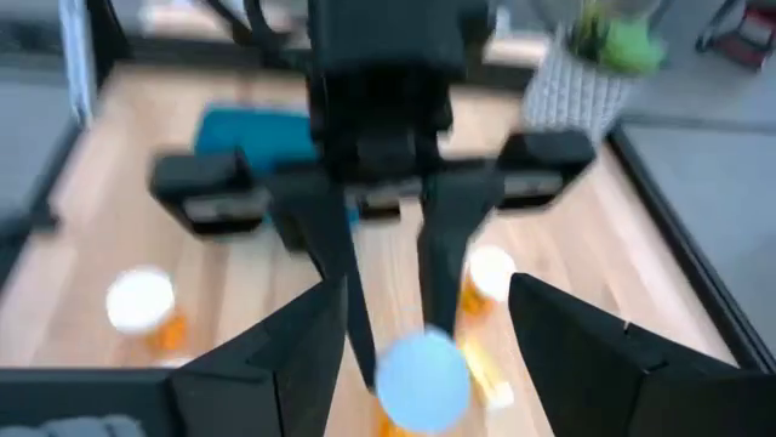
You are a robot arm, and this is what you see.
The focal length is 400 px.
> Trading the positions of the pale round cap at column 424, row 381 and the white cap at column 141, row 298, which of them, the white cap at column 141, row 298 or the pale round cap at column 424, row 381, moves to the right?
The white cap
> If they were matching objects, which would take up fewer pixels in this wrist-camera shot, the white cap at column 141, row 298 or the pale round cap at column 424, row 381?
The white cap
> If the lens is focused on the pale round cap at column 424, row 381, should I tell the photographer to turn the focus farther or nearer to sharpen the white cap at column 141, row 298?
Farther
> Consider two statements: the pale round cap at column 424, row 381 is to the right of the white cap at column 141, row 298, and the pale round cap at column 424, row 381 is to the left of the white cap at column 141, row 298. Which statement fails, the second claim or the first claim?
The second claim
